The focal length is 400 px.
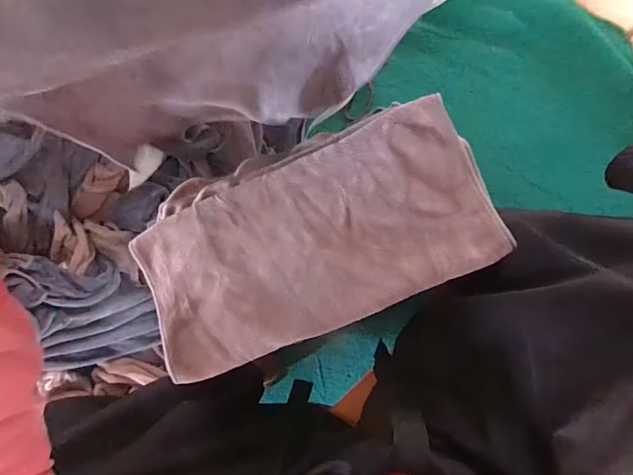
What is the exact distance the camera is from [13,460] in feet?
0.84

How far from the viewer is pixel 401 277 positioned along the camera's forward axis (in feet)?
1.20

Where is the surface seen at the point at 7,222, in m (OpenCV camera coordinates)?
(-0.475, -0.022, 0.608)

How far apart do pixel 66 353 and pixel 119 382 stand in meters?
0.10

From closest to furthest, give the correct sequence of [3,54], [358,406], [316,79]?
[3,54], [316,79], [358,406]

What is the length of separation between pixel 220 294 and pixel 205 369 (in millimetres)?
72

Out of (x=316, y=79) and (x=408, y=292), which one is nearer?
(x=408, y=292)

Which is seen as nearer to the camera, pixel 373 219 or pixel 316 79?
pixel 373 219

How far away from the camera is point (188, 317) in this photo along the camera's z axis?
0.39 metres

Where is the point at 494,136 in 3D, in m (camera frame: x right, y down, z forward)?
(0.321, -0.183, 0.716)

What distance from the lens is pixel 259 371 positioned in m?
0.63

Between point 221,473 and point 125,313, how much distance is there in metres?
0.37

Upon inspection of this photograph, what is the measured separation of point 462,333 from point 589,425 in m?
0.14

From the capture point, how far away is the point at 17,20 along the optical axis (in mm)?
181

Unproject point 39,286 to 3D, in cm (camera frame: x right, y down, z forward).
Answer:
(-41.7, 7.4, 59.5)

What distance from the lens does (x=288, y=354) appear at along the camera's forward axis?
72.2cm

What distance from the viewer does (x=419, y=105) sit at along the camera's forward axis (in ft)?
1.18

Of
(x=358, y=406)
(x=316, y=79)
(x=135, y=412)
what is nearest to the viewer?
(x=316, y=79)

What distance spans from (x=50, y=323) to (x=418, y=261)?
0.57 m

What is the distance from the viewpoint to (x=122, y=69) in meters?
0.32

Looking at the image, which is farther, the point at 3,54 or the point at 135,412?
the point at 135,412

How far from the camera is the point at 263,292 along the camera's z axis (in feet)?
1.27

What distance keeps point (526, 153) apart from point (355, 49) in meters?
0.44
